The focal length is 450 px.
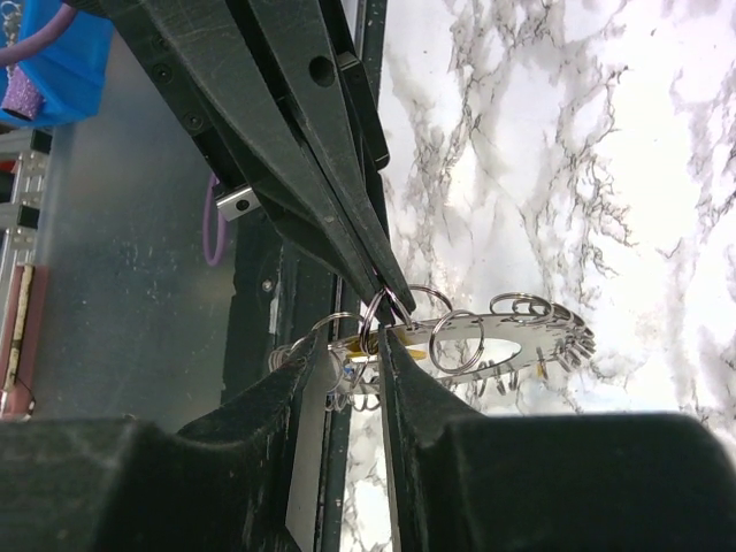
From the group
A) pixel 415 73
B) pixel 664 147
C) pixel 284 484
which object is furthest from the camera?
pixel 415 73

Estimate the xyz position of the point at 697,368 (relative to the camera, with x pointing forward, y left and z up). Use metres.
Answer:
(0.315, -0.231, -0.064)

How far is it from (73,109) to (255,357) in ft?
1.44

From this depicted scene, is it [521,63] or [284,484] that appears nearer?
[284,484]

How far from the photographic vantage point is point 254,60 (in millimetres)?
138

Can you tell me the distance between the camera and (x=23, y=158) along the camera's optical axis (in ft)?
2.23

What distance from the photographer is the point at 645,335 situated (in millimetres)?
331

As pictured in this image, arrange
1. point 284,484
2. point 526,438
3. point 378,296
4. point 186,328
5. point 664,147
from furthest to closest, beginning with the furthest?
point 186,328 > point 664,147 > point 378,296 > point 284,484 > point 526,438

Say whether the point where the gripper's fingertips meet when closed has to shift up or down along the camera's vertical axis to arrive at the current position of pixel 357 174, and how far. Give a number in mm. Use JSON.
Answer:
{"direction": "up", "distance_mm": 53}

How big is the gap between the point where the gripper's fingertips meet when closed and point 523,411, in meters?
0.26

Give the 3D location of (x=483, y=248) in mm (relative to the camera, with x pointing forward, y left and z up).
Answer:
(390, -97, 25)

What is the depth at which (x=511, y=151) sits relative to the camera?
0.39 meters

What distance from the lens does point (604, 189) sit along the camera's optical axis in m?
0.36

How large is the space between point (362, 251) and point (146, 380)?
478 millimetres

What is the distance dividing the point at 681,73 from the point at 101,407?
0.69 meters

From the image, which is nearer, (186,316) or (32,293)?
(186,316)

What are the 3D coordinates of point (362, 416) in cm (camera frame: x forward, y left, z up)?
(41.4, 0.8, -12.7)

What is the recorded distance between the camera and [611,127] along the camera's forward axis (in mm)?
361

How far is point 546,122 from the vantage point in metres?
0.38

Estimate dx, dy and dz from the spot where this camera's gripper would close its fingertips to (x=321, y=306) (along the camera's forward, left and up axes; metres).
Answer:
(0.300, 0.043, -0.008)

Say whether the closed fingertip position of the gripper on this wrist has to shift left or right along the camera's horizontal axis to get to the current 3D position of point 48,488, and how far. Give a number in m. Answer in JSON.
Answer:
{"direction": "left", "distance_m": 0.016}

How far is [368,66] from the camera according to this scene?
466 mm

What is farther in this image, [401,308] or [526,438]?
[401,308]

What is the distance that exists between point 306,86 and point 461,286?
0.28 metres

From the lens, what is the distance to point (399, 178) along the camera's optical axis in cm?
43.3

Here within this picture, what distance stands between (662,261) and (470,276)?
0.14 m

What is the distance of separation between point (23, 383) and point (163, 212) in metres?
0.31
